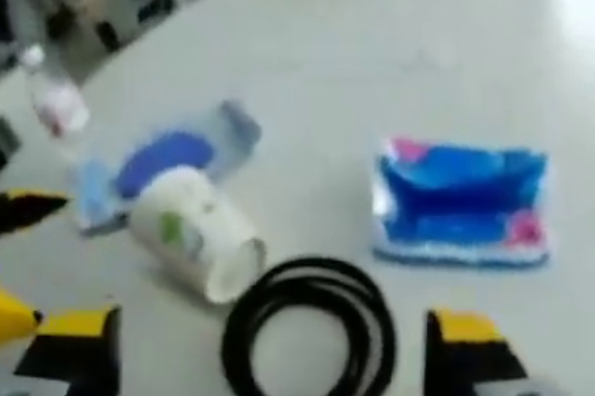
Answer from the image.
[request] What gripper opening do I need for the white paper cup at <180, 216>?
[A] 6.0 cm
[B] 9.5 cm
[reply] A
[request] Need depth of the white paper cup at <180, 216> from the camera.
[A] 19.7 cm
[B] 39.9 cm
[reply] A
